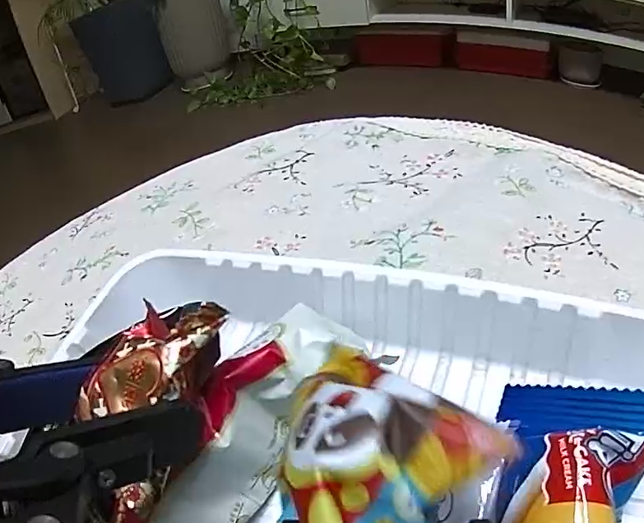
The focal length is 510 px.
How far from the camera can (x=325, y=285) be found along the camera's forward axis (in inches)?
8.50

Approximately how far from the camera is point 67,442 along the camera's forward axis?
9.5 centimetres

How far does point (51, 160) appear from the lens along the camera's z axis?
201.5 cm

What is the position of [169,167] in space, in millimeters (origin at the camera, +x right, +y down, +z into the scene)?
(-490, -324, 1574)

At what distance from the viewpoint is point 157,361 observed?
141 mm

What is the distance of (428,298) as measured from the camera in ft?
0.652

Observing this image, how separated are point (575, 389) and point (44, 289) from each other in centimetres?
32.3

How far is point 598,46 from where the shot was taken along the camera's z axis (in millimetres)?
1503

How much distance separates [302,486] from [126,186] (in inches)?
63.97

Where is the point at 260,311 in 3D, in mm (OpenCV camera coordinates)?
(-29, 23, 235)

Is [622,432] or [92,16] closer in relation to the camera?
[622,432]

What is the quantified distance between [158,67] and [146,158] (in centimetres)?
75.2

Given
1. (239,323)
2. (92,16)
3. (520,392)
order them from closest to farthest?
1. (520,392)
2. (239,323)
3. (92,16)

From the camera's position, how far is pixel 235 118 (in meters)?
1.759

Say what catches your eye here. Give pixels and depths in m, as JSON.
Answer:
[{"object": "blue-and-yellow panda packet", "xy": [374, 494], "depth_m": 0.095}, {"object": "blue cake packet", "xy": [580, 478], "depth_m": 0.111}, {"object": "red-and-gold heart packet", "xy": [136, 371], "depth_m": 0.140}, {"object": "white ribbed tray", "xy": [547, 321], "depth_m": 0.179}]

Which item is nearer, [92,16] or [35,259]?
[35,259]

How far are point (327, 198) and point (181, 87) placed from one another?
2140 millimetres

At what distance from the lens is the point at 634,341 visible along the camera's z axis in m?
0.165
